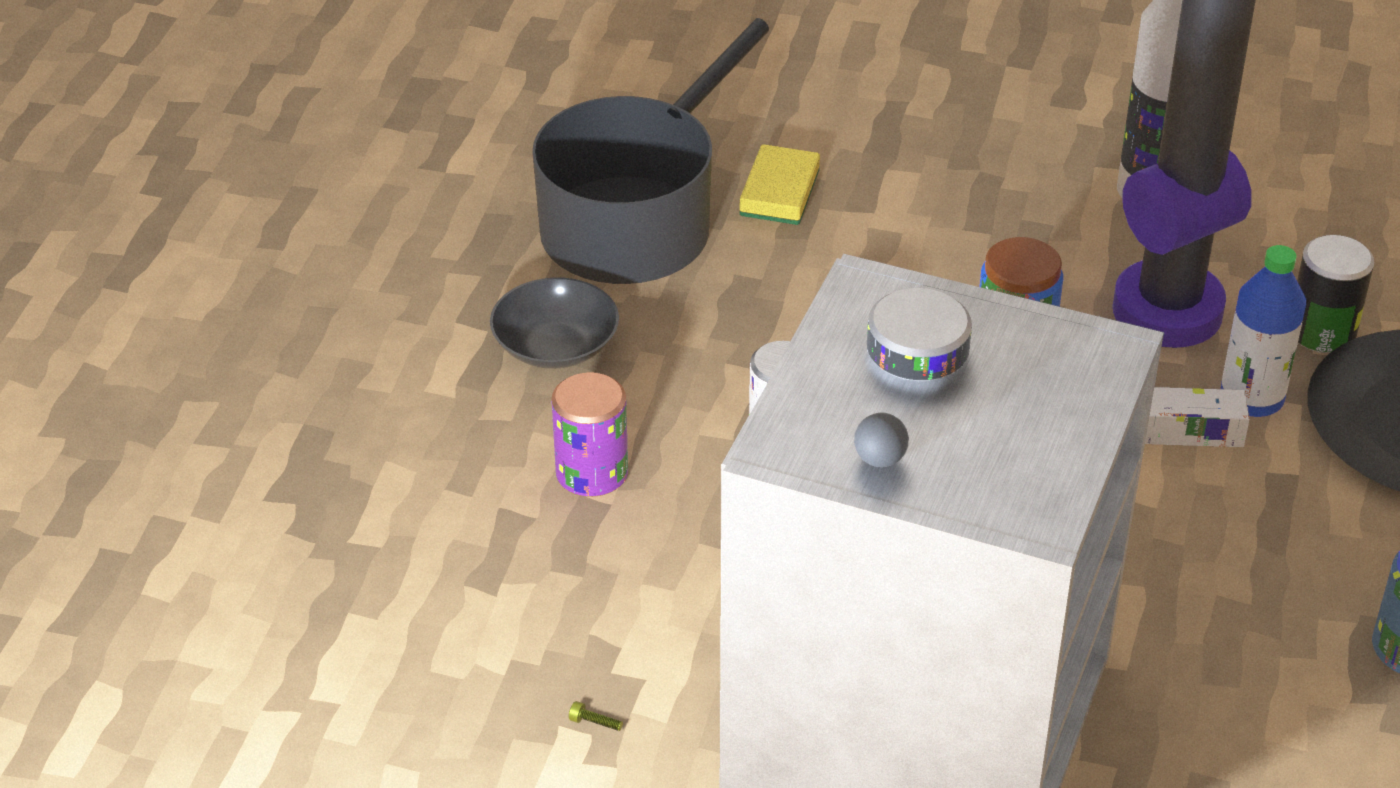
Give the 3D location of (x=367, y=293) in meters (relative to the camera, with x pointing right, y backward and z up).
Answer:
(-0.369, -2.705, 0.112)

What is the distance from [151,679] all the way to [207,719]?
3.04 inches

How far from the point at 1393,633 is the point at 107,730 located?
3.918ft

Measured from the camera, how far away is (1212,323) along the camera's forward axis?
8.617 ft

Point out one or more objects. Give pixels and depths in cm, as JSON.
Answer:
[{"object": "ball", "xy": [881, 439], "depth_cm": 188.9}, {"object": "sponge", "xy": [779, 184], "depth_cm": 280.7}]

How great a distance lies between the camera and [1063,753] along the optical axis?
86.87 inches

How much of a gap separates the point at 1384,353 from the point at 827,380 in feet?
2.898

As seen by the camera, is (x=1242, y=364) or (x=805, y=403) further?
(x=1242, y=364)

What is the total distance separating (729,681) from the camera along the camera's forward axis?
6.827 ft

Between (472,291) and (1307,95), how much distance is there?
1.061 meters

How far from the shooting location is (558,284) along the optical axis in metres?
2.665

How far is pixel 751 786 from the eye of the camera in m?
2.165

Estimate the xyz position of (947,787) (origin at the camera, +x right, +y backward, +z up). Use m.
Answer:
(0.209, -2.062, -0.333)

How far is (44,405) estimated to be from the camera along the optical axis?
257.1 cm

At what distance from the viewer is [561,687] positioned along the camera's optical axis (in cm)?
228.4

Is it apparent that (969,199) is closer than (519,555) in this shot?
No

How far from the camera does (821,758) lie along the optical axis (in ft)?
6.894

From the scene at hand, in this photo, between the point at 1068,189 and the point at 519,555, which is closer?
the point at 519,555
